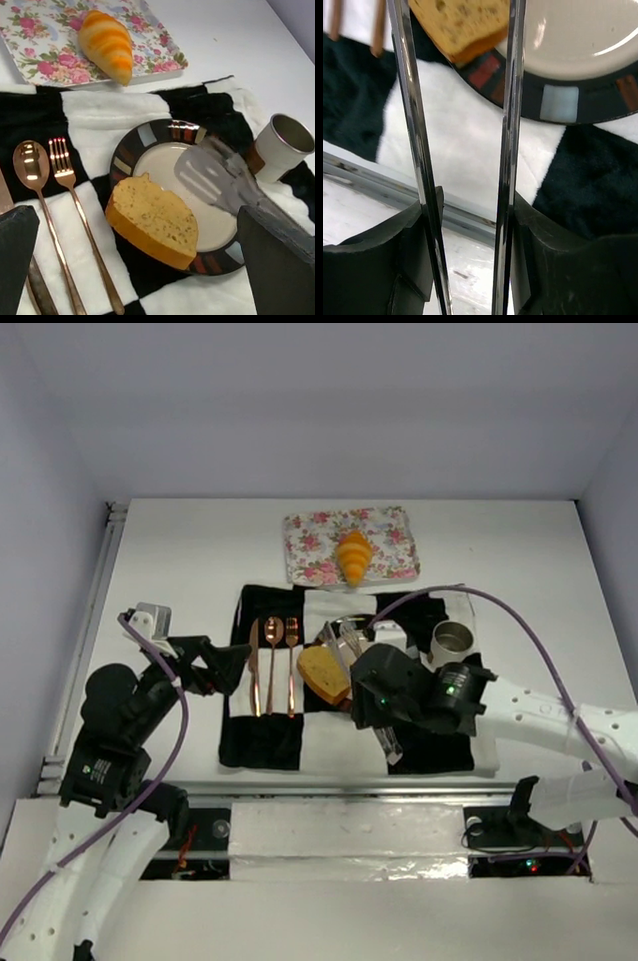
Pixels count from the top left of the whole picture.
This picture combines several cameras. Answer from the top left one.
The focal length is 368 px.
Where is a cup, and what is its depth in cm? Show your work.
Pixel: (282, 145)
Edge pixels: (260, 132), (295, 167)
Size in pixels = sqrt((295 - 260)^2 + (167 - 132)^2) = 49 px
True size ≈ 6.9 cm
Depth = focal length * true size / size in pixels = 368 * 6.9 / 49 = 51.8 cm
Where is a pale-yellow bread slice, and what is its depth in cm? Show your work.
Pixel: (152, 220)
Edge pixels: (113, 189), (196, 251)
Size in pixels = sqrt((196 - 113)^2 + (251 - 189)^2) = 104 px
True size ≈ 11.2 cm
Depth = focal length * true size / size in pixels = 368 * 11.2 / 104 = 39.6 cm
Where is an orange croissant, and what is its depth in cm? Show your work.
Pixel: (105, 43)
Edge pixels: (94, 64), (125, 28)
Size in pixels = sqrt((125 - 94)^2 + (64 - 28)^2) = 48 px
True size ≈ 7.2 cm
Depth = focal length * true size / size in pixels = 368 * 7.2 / 48 = 55.2 cm
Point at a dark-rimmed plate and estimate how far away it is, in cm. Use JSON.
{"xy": [128, 145], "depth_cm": 47.0}
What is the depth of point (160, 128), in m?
0.507
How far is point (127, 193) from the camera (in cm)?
40.1
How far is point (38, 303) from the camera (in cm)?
34.7
